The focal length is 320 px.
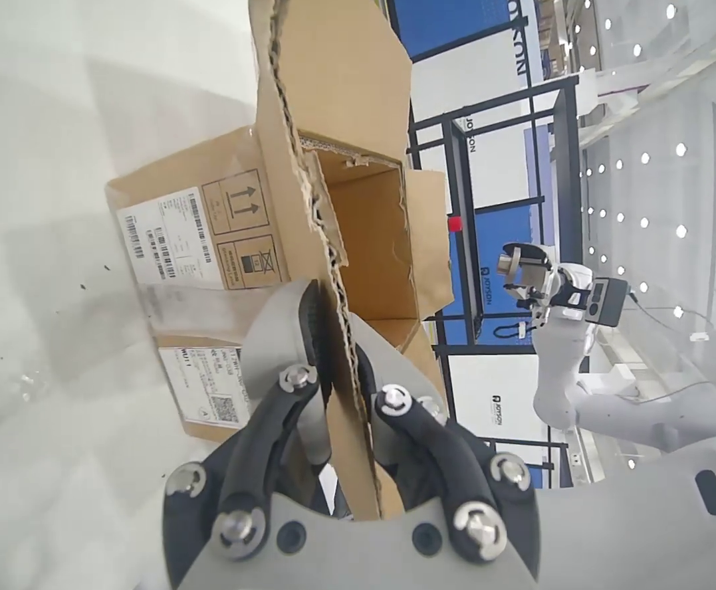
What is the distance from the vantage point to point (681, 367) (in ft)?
13.61

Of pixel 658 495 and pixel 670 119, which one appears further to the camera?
pixel 670 119

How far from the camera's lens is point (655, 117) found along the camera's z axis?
4.13 m

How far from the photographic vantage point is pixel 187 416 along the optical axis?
0.28m

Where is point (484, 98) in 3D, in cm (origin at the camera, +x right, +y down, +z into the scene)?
(104.0, -162.4, 263.6)

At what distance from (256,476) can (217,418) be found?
0.776 ft

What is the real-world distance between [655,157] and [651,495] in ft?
19.11

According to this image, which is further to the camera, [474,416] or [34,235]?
[474,416]

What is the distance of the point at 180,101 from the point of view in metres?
0.32

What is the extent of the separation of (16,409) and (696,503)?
65.1 cm

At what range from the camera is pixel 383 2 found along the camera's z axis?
9.278ft

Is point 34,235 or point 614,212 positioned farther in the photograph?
point 614,212

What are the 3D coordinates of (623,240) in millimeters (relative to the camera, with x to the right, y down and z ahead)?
(4316, -903, 5010)

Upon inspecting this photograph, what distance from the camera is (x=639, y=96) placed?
149.41 inches

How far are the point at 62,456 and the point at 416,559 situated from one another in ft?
0.88

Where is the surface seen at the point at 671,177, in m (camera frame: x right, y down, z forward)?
(4.203, -1.591, 4.040)

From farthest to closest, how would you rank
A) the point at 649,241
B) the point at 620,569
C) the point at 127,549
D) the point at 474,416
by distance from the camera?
the point at 649,241
the point at 474,416
the point at 620,569
the point at 127,549

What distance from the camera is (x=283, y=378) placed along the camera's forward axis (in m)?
0.09

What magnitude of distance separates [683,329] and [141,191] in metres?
6.16

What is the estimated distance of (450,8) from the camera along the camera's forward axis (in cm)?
257.9

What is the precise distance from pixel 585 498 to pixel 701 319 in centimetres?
547.7

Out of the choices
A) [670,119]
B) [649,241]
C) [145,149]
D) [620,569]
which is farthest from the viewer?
[649,241]

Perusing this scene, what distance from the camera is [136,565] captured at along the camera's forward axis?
0.23 m
